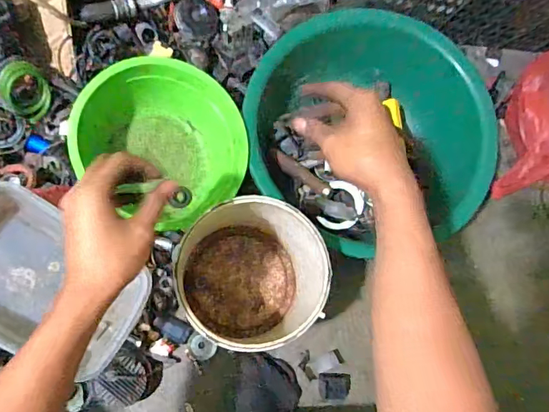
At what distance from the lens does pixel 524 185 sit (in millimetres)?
751

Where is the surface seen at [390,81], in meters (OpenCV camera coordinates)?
(0.183, -0.198, 0.767)

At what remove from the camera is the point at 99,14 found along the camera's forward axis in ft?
2.131

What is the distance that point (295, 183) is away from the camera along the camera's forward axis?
688 mm

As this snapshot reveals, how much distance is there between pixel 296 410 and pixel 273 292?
0.179 meters

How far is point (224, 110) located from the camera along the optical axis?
611 mm

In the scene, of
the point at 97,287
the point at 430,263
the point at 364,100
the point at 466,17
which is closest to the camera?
the point at 97,287

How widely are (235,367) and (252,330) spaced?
61 millimetres

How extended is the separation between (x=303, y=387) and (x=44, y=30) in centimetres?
62.8

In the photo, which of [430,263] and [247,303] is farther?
[247,303]

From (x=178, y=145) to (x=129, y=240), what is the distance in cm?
32.4

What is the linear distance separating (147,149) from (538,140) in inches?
24.28

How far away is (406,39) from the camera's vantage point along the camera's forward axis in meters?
0.726

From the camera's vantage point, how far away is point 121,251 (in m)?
0.343

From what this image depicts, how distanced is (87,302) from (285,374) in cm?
39.3

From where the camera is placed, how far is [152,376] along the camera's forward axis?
597 mm

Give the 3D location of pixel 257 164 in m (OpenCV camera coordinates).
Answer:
(-0.028, -0.053, 0.611)

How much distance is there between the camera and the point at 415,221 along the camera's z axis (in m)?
0.381

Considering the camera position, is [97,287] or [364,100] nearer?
[97,287]

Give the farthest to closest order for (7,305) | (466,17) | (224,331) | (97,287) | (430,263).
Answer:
(466,17) > (224,331) > (7,305) > (430,263) > (97,287)

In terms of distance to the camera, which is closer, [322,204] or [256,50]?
[322,204]

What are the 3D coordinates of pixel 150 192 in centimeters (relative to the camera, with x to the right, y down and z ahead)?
(-11.2, -1.0, 38.5)

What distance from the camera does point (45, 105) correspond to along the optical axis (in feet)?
2.049
